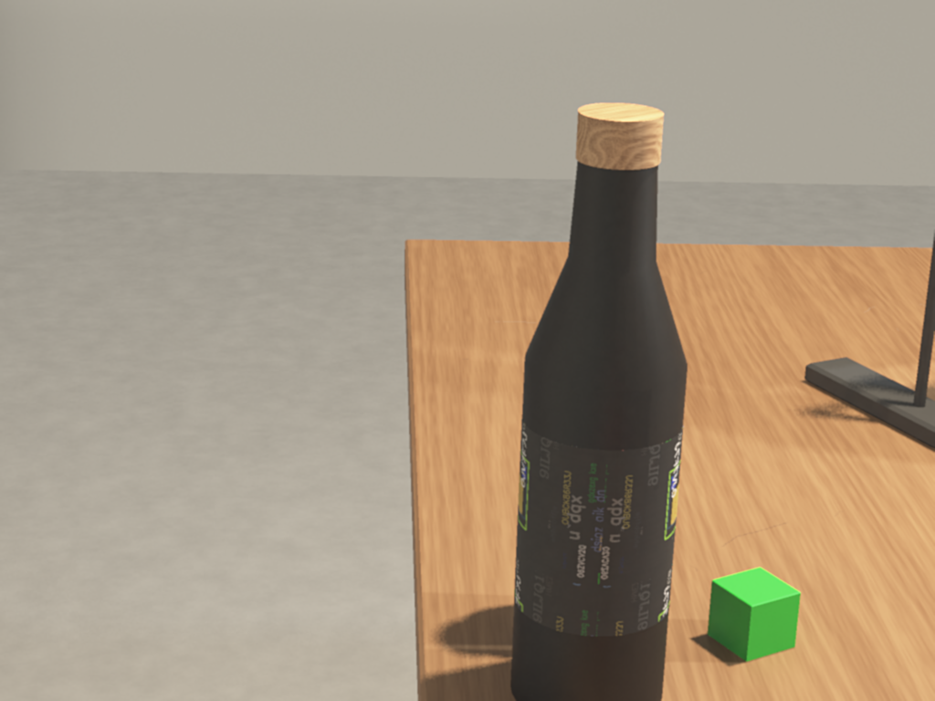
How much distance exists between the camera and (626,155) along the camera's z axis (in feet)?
2.002

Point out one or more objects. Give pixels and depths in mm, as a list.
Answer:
- block (753, 613): 715 mm

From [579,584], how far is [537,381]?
3.05 inches

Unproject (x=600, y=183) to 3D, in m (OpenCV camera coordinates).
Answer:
(0.046, -0.058, 0.616)

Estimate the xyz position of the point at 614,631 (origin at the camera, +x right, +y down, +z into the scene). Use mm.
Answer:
(54, 104, 657)

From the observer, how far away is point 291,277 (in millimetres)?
4208

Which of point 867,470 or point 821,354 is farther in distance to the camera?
point 821,354

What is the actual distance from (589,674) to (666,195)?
14.551ft

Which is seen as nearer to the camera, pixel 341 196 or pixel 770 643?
pixel 770 643

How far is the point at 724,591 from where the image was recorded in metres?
0.727

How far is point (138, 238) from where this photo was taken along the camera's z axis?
447.7 centimetres

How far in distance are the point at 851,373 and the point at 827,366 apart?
0.016 m

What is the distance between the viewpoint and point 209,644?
2559 millimetres

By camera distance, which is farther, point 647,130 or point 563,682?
point 563,682

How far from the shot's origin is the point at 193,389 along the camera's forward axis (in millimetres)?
3508

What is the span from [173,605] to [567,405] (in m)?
2.124

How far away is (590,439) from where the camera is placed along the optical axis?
24.83 inches

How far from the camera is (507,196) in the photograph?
4.970 metres
